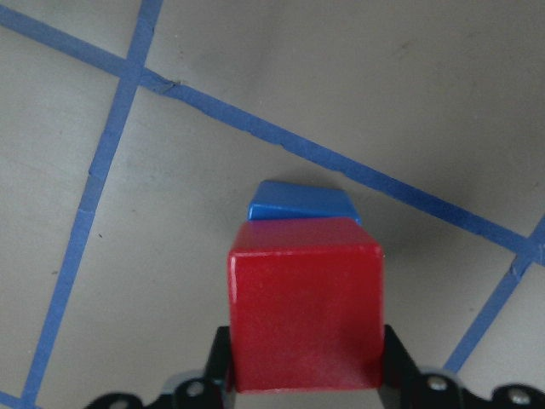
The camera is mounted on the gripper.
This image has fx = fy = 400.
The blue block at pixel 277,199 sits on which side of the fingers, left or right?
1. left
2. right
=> 1.
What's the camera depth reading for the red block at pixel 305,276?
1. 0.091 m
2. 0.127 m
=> 2.
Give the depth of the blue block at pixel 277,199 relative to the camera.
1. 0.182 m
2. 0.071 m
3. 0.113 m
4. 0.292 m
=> 1.
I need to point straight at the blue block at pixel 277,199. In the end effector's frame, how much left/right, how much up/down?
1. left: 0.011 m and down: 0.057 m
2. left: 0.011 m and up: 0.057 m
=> 2.
